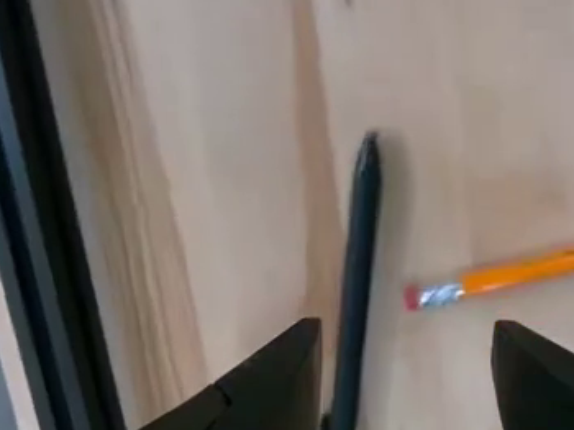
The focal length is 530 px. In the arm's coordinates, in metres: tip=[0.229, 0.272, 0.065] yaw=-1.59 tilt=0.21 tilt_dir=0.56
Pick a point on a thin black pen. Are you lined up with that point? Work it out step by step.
Thin black pen: at (351, 309)
Going straight down, the gripper lands at: (423, 270)
Gap right in the picture ≈ -0.025 m
Gap up in the picture ≈ -0.013 m
Picture right, in the arm's axes = (cos(yaw), sin(yaw)) = (cos(-1.59), sin(-1.59)) = (-0.019, -1.000)
Picture up, in the arm's axes = (-sin(yaw), cos(yaw)) = (1.000, -0.019)
Move = gap right · picture right + gap up · picture up = -0.025 · (-0.019, -1.000) + (-0.013) · (1.000, -0.019) = (-0.013, 0.025) m
New position = tip + move = (0.229, 0.272) + (-0.013, 0.025) = (0.216, 0.297) m
Length of the move = √((-0.013)² + 0.025²) = 0.028 m
Lined up (within 0.02 m)? 0.028 ≥ 0.02, so no
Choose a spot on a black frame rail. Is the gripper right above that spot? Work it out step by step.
Black frame rail: at (27, 201)
Going straight down, the gripper lands at: (423, 270)
Gap right in the picture ≈ -0.135 m
Gap up in the picture ≈ 0.024 m
Picture right, in the arm's axes = (cos(yaw), sin(yaw)) = (cos(-1.59), sin(-1.59)) = (-0.019, -1.000)
Picture up, in the arm's axes = (-sin(yaw), cos(yaw)) = (1.000, -0.019)
Move = gap right · picture right + gap up · picture up = -0.135 · (-0.019, -1.000) + 0.024 · (1.000, -0.019) = (0.027, 0.135) m
New position = tip + move = (0.229, 0.272) + (0.027, 0.135) = (0.256, 0.407) m
Length of the move = √(0.027² + 0.135²) = 0.138 m
Lined up (within 0.02 m)? 0.138 ≥ 0.02, so no
